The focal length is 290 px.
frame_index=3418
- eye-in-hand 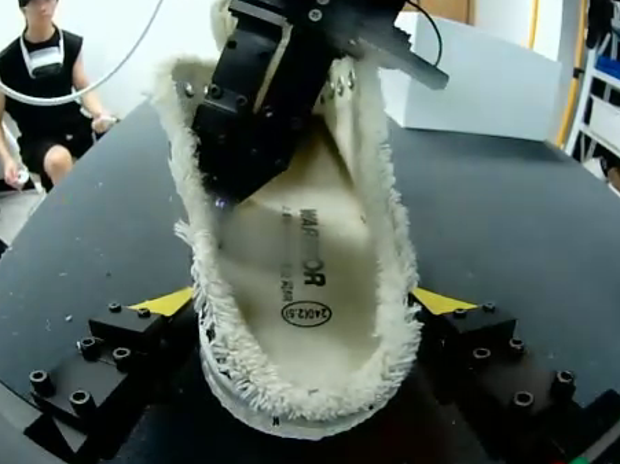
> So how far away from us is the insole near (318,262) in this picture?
About 124 mm
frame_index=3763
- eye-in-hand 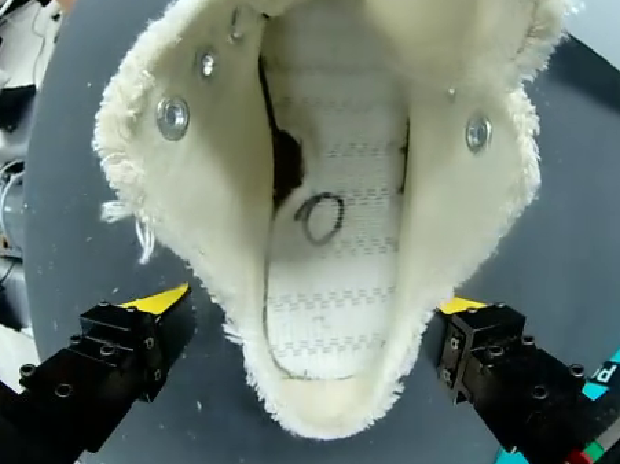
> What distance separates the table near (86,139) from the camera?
About 134 mm
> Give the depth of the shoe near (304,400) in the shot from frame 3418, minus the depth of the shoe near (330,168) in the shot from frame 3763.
-66 mm
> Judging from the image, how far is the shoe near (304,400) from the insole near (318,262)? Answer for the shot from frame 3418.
About 63 mm
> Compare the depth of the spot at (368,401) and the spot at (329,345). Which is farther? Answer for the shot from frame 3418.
The spot at (329,345)
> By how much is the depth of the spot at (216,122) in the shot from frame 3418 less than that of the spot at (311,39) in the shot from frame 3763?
30 mm
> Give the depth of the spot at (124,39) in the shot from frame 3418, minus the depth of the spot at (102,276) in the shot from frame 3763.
907 mm
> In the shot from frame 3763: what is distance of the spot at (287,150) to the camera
About 135 mm
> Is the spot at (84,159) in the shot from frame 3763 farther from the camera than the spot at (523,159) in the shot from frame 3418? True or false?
False
